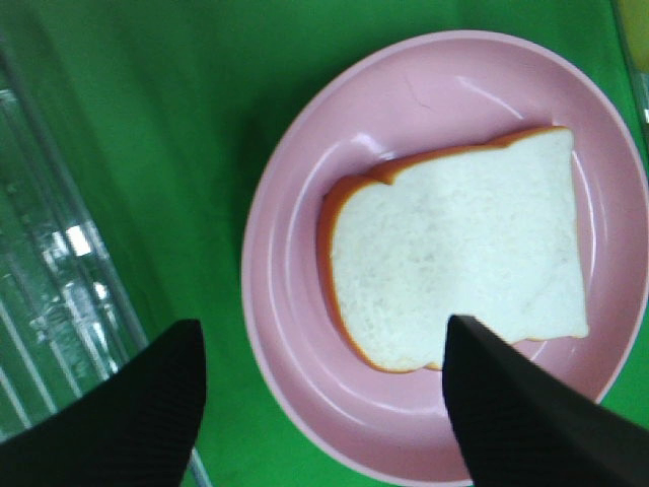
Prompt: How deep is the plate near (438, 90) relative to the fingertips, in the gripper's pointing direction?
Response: roughly 140 mm

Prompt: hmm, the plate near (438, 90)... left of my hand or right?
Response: right

